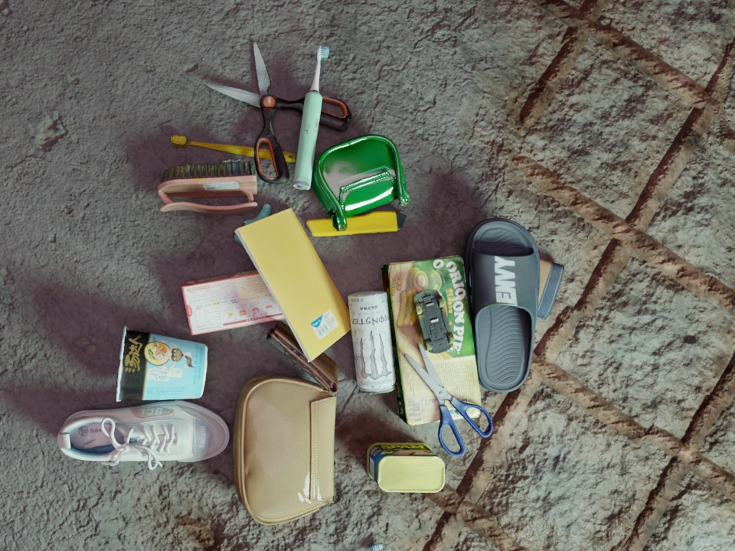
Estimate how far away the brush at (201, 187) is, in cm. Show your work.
Edge pixels: (158, 192), (257, 184)
Actual span across the view ≈ 14.6 cm
Apparent span = sqrt((257 - 158)^2 + (192 - 184)^2) = 99 px
Focal length ≈ 700 px
Distance from the camera = focal length * actual span / apparent span = 700 * 14.6 / 99 = 103.2 cm
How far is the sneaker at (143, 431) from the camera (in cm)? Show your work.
Edge pixels: (58, 447), (228, 427)
Actual span across the view ≈ 24.3 cm
Apparent span = sqrt((228 - 58)^2 + (447 - 427)^2) = 171 px
Distance from the camera = focal length * actual span / apparent span = 700 * 24.3 / 171 = 99.5 cm
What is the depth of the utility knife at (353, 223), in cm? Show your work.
Edge pixels: (307, 227), (405, 220)
Actual span across the view ≈ 14.9 cm
Apparent span = sqrt((405 - 307)^2 + (227 - 220)^2) = 98 px
Distance from the camera = focal length * actual span / apparent span = 700 * 14.9 / 98 = 106.4 cm
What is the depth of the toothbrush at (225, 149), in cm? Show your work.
Edge pixels: (170, 139), (296, 157)
Actual span across the view ≈ 19.1 cm
Apparent span = sqrt((296 - 170)^2 + (157 - 139)^2) = 127 px
Distance from the camera = focal length * actual span / apparent span = 700 * 19.1 / 127 = 105.3 cm
